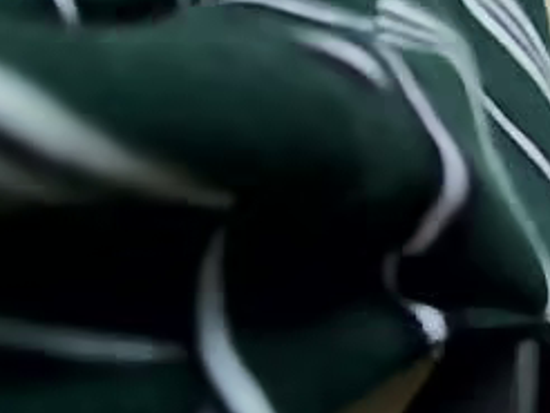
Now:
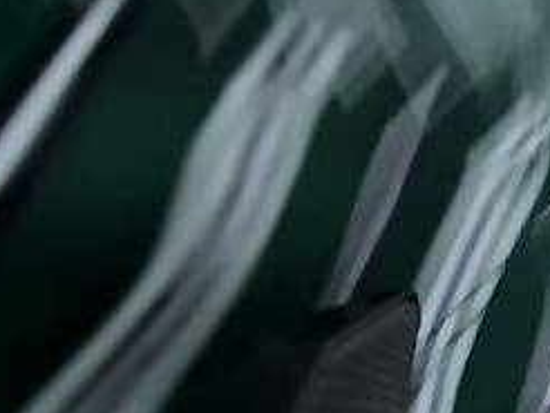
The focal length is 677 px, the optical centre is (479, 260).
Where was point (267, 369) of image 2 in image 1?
on the gripper
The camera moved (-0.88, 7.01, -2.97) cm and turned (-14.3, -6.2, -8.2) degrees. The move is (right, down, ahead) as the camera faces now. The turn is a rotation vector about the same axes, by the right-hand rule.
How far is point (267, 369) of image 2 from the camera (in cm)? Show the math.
In image 1: it moves with the camera, so can't triangulate
Estimated depth ≈ 7.0 cm
